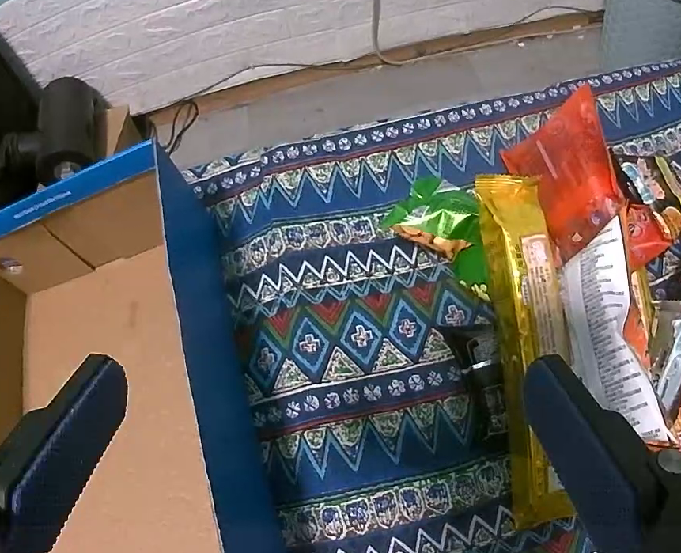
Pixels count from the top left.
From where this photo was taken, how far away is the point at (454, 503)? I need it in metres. 0.29m.
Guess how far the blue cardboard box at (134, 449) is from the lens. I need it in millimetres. Close to 337mm.
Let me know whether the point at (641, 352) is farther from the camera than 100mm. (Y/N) Y.
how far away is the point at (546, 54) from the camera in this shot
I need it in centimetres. Somewhere near 92cm.
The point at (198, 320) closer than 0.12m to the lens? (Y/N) N.
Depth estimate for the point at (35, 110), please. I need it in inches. 32in, roughly.
